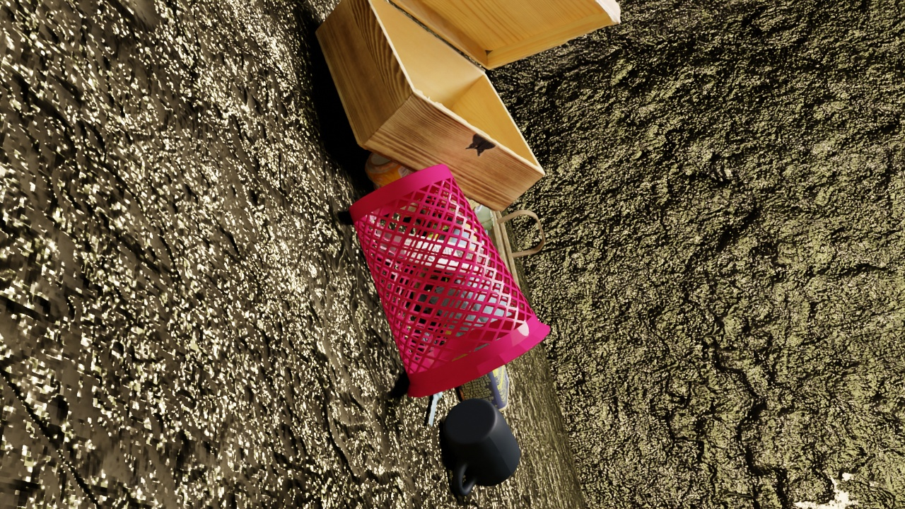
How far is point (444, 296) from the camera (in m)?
0.898
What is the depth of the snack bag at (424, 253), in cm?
86.4
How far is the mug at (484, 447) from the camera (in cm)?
86.4
